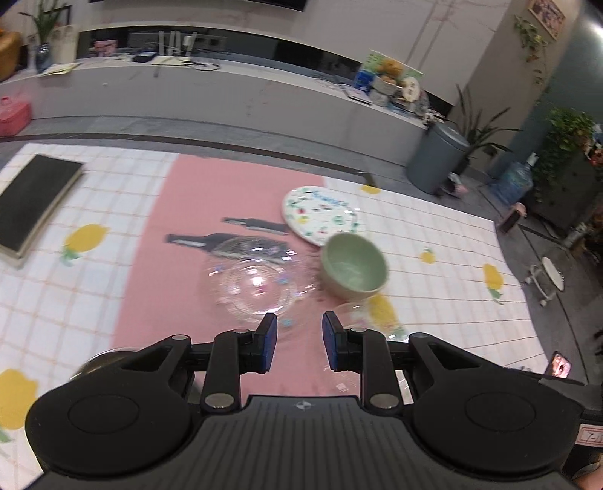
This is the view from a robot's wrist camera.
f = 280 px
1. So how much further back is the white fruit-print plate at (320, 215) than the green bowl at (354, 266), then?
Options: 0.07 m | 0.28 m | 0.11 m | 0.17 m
0.07 m
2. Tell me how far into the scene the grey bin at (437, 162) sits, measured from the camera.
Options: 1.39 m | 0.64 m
1.39 m
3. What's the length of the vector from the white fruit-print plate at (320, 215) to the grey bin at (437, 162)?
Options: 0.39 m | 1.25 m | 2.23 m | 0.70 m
1.25 m
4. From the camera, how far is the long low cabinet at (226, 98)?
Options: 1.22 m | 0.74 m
1.22 m
